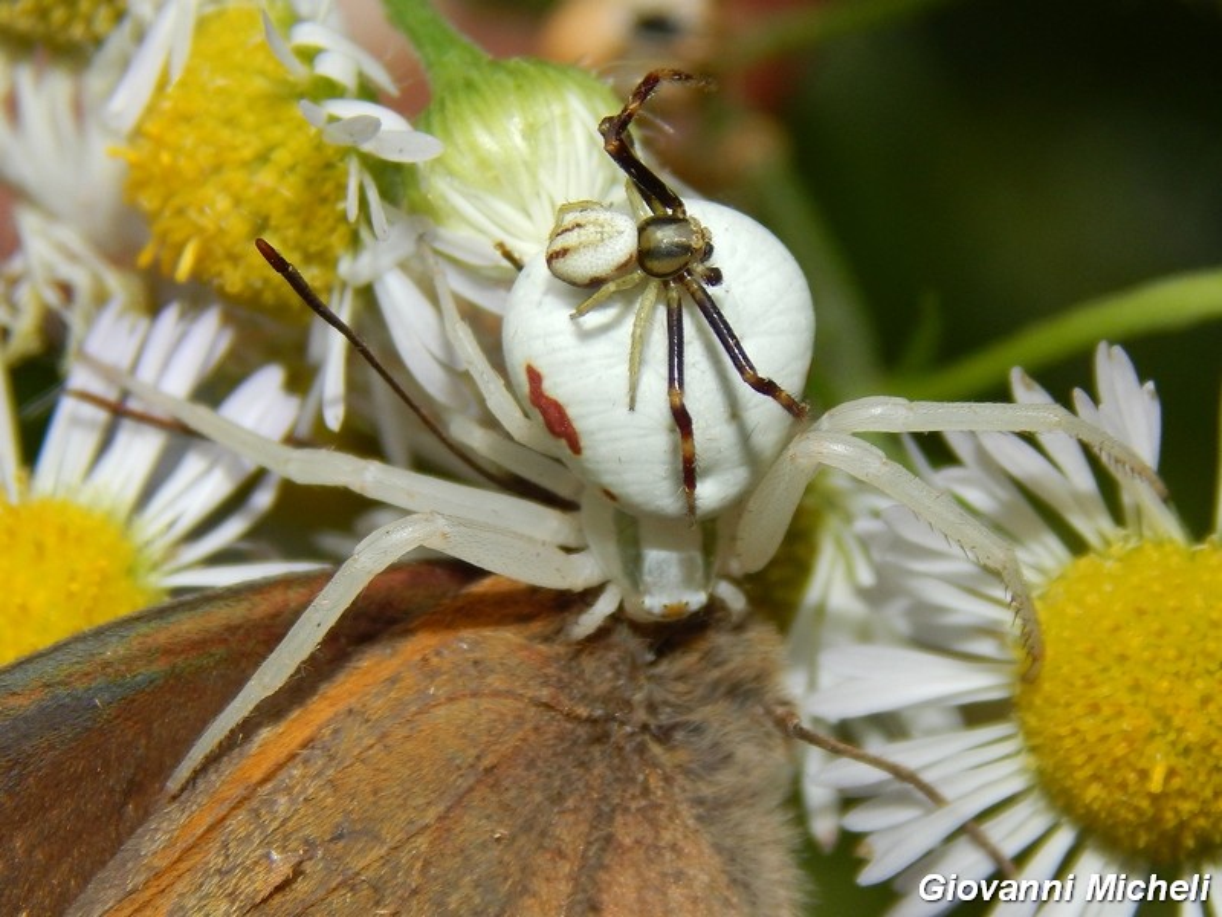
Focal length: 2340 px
What's your best estimate of how long the white crab spider at pixel (636, 463) is? [cm] Round it. Spell it out. two centimetres
